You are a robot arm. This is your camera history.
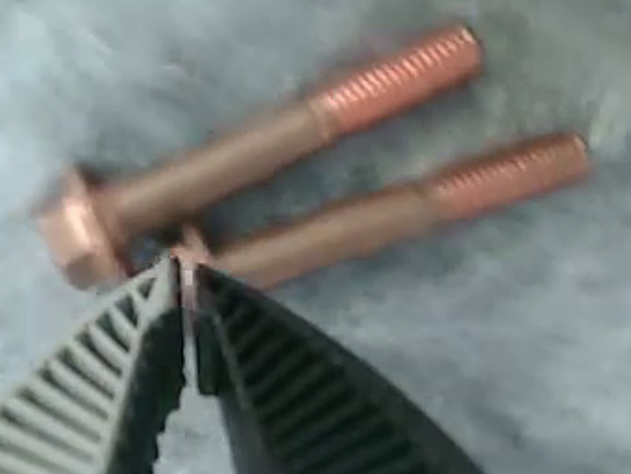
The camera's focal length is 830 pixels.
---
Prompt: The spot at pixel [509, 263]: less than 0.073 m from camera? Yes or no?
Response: no

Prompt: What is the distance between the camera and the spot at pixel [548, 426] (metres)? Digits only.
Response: 0.153

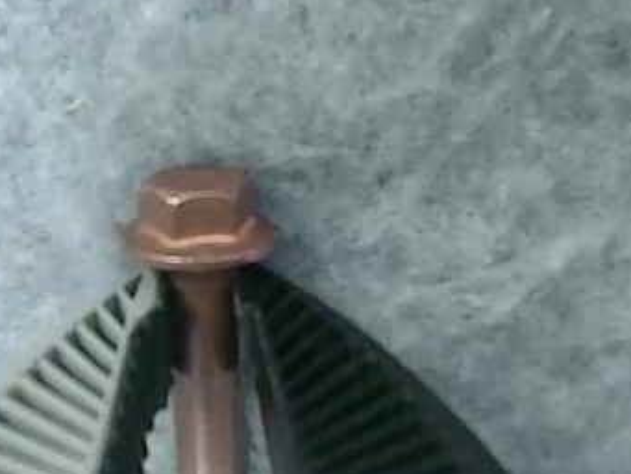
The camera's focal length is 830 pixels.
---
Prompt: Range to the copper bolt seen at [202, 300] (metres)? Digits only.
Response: 0.113

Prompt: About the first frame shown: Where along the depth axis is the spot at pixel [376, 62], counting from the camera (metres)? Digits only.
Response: 0.132

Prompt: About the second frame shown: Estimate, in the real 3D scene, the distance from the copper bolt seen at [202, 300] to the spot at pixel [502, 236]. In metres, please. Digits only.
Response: 0.045

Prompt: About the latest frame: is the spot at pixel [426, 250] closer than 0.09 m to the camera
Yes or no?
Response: no

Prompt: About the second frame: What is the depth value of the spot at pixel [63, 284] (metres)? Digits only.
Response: 0.120

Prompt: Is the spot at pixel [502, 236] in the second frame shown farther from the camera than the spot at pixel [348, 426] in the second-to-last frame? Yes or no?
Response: yes

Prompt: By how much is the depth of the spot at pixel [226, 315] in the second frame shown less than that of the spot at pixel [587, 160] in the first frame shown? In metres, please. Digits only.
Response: 0.023

